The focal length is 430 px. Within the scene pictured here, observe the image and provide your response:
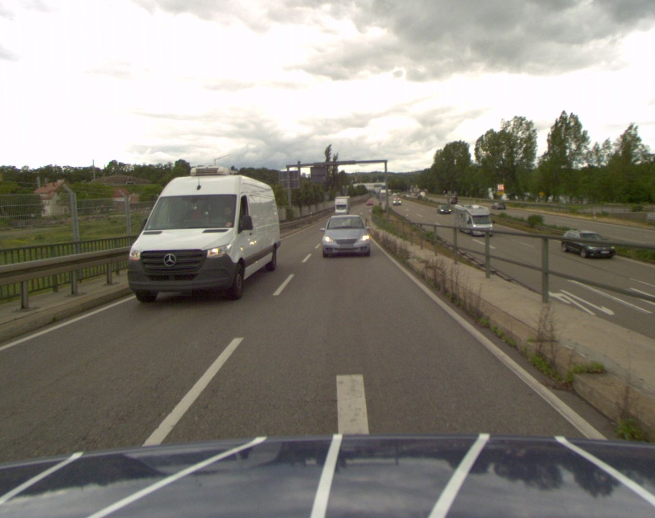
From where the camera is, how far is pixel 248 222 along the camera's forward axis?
9.55 meters

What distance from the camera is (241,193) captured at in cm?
940

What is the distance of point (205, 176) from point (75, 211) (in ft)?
10.7

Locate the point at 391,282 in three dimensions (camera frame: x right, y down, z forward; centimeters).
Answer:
(150, 53, 1021)

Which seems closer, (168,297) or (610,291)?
(168,297)

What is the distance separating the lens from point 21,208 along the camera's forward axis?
8492 mm

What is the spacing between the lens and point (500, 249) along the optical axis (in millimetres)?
32610

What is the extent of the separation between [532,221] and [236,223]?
4339 centimetres

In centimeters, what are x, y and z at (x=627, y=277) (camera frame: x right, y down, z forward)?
(1601, 91, 2291)

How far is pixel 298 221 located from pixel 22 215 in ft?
120

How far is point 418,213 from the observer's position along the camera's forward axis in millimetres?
72573

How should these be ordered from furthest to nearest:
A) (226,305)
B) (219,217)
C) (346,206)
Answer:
(346,206) → (219,217) → (226,305)

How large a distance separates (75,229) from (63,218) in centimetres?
52

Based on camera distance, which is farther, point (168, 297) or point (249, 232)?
point (249, 232)

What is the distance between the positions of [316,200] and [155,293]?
61724mm

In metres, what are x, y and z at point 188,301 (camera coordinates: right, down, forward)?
(-2.89, 0.85, 9.26)

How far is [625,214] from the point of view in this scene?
52.3 meters

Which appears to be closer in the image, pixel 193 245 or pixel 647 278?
pixel 193 245

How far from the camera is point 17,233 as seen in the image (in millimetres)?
8417

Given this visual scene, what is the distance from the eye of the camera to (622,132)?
235 ft

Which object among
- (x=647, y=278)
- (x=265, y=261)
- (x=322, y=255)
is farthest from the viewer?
(x=647, y=278)

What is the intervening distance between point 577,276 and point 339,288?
19079mm

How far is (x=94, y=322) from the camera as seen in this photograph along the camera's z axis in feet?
25.2
